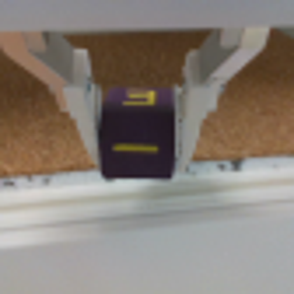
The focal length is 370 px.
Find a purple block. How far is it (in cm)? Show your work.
Pixel: (138, 127)
Edges: (136, 89), (136, 176)
Span in the image = 176 - 89 = 87 px
True span: about 4.2 cm
Distance from the camera = focal length * true span / span in the image = 370 * 4.2 / 87 = 17.9 cm
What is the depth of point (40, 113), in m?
0.283
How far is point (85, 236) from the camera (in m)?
0.196
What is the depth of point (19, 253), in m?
0.185
